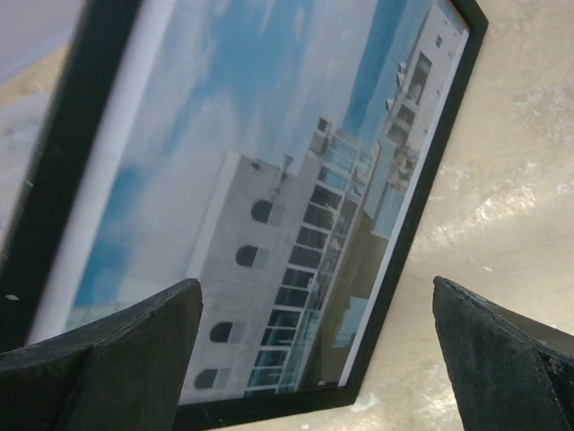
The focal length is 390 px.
distant one of point (360, 139), point (438, 109): point (438, 109)
point (9, 65) to point (495, 321) straight line (metres): 0.811
distance from camera to point (495, 321) (metres): 0.092
